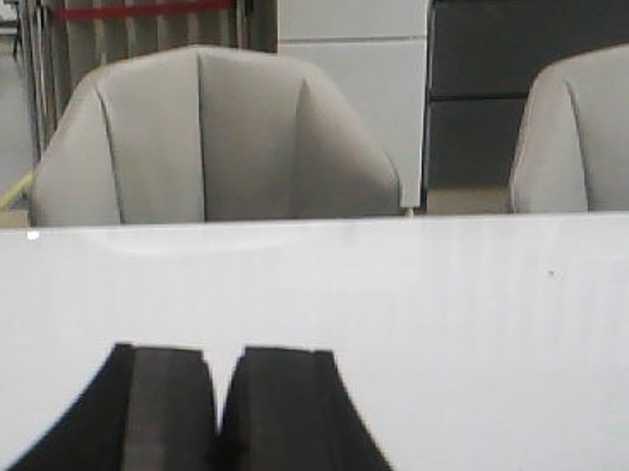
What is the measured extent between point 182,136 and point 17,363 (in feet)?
2.038

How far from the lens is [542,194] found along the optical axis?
1.044 metres

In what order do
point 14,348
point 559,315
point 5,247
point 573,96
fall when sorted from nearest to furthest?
point 14,348 → point 559,315 → point 5,247 → point 573,96

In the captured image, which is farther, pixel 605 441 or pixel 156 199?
pixel 156 199

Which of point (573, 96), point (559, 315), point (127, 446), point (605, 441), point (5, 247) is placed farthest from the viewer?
point (573, 96)

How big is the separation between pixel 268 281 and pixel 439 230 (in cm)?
22.6

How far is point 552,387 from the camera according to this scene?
22.22 inches

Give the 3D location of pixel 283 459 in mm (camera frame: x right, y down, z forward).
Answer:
(-3, 24, 90)

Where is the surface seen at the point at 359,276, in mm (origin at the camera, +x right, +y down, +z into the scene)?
(39, 37, 759)

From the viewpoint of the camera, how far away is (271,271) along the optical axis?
77.5 cm

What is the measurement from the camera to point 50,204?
3.357 ft

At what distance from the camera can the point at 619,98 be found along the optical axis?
1.119 meters

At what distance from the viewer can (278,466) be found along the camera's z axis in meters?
0.089

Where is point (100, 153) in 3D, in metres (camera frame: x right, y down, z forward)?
(-0.286, -0.110, 1.099)

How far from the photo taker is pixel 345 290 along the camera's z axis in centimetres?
72.8

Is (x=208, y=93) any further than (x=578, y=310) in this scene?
Yes

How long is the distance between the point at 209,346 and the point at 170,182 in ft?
1.879

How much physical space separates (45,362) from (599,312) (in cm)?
42.3

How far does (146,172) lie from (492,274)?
552mm

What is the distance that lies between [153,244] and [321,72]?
458mm

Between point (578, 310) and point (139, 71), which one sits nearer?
point (578, 310)

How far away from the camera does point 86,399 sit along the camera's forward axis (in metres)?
0.098

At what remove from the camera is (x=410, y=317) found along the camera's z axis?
2.205 ft
